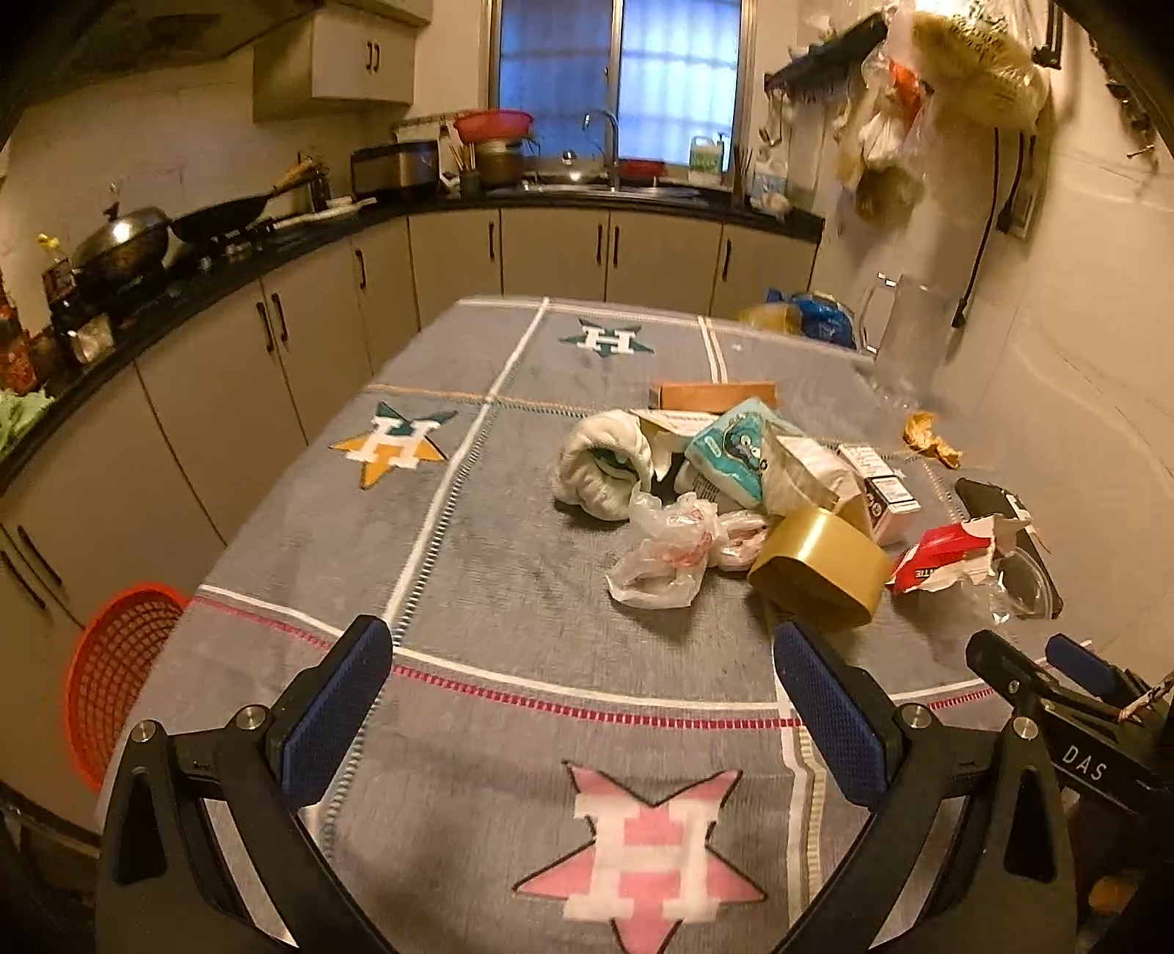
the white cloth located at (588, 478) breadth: 59 mm
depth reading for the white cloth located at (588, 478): 258 mm
